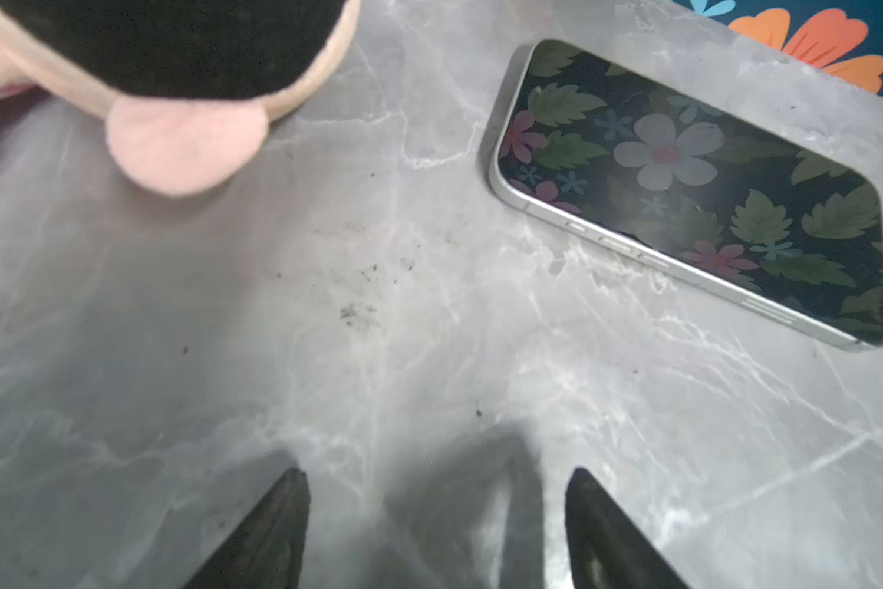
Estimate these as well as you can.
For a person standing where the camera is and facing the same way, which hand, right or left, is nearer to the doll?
left
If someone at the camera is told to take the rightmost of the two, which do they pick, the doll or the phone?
the phone
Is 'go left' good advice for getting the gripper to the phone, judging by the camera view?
no
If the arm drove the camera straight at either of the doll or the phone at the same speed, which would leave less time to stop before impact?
the doll
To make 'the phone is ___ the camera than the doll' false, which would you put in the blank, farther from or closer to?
closer to
